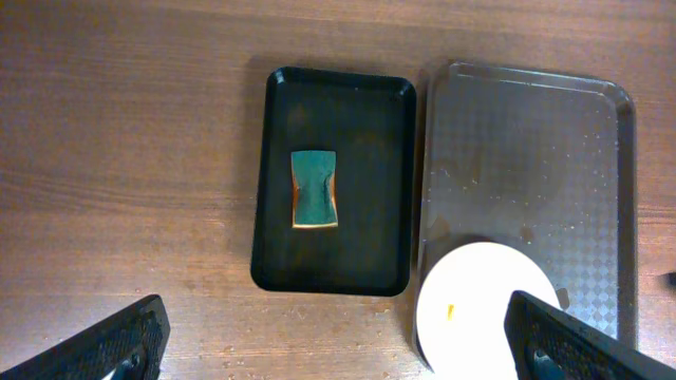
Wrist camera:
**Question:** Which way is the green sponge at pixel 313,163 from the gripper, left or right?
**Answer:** Left, no doubt.

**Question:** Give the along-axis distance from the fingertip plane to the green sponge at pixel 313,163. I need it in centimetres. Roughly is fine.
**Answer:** Around 32 centimetres to go.

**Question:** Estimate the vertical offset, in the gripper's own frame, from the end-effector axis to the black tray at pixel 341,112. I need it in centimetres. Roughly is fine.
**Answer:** You'd move 4 centimetres down.

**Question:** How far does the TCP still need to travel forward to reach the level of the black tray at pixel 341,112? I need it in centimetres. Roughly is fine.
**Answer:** The black tray at pixel 341,112 is 39 centimetres ahead.

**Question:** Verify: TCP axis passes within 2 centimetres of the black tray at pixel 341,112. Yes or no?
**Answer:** No.

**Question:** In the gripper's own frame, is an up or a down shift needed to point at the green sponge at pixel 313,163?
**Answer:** Go down.

